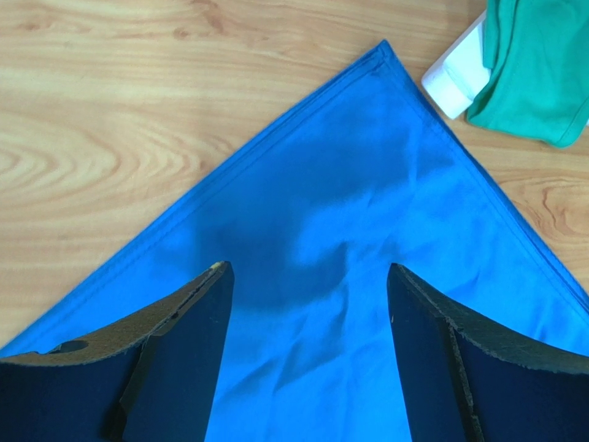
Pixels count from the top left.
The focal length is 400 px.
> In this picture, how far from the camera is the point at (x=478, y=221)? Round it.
25 cm
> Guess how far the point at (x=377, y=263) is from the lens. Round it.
24 cm
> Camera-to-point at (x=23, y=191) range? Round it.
21 cm
